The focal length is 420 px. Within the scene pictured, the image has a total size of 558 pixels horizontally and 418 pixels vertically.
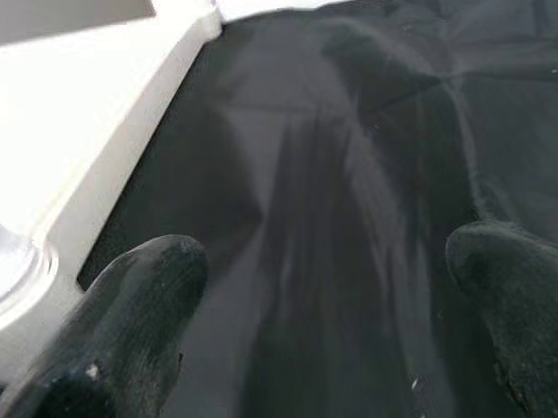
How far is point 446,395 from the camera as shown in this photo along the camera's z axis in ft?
0.48

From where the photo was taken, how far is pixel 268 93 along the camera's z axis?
0.36 meters

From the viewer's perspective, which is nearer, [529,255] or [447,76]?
[529,255]

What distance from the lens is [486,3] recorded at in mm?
411

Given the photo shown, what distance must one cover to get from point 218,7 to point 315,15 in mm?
133

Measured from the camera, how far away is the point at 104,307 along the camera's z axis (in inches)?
2.67

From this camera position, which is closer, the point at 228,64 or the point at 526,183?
the point at 526,183

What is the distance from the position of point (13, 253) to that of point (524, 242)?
0.597ft

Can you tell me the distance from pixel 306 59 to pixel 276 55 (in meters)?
0.04

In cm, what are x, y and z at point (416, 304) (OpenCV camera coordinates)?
(5.9, 4.1, 17.9)

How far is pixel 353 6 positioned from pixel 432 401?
0.44 metres

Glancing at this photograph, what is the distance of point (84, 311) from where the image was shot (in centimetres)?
6.8

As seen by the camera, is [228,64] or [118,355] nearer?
[118,355]

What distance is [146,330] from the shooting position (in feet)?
0.23

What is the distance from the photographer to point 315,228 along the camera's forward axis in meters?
0.23

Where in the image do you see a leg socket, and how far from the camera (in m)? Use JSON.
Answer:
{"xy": [8, 271], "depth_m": 0.171}

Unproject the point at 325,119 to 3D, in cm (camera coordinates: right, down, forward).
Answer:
(3.4, -6.6, 30.5)

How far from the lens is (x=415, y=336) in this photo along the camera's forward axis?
167 mm
